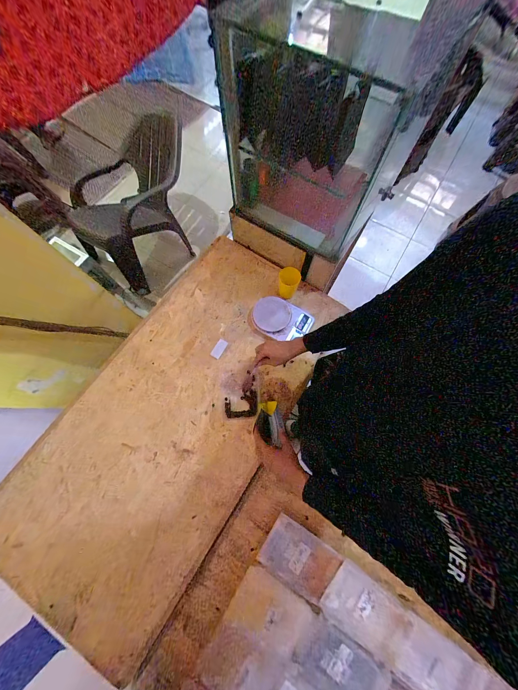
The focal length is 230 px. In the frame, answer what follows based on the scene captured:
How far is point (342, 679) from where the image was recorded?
21.09 inches

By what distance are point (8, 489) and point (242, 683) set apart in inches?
30.32

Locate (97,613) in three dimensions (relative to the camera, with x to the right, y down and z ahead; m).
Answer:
(-0.405, 0.677, 0.600)

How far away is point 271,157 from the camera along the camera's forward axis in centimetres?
61.2

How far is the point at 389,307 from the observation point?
1.639 ft

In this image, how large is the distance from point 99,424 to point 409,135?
124.1 centimetres

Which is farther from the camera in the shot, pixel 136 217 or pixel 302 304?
pixel 136 217

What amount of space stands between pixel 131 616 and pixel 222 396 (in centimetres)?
58.2

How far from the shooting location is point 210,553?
2.064ft

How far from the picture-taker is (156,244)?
1574 mm

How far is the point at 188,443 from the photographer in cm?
70.1

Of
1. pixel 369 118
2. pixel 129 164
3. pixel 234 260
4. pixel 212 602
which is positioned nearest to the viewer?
pixel 369 118

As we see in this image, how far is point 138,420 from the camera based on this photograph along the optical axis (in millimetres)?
724

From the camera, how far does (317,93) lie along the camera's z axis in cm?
41.8

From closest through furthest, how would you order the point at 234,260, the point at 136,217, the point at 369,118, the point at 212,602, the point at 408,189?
the point at 369,118, the point at 212,602, the point at 234,260, the point at 136,217, the point at 408,189

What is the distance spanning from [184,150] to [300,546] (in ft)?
9.49

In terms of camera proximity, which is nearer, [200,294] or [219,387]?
[219,387]

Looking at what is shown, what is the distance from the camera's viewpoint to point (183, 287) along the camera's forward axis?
2.781 feet

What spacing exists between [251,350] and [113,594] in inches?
29.09

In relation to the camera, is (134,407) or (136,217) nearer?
(134,407)

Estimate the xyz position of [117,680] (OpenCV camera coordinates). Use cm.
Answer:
(-33.1, 78.7, 55.9)

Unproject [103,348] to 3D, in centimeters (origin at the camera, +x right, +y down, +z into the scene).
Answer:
(-82.5, 1.9, 126.2)

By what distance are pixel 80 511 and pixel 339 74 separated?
3.707 feet
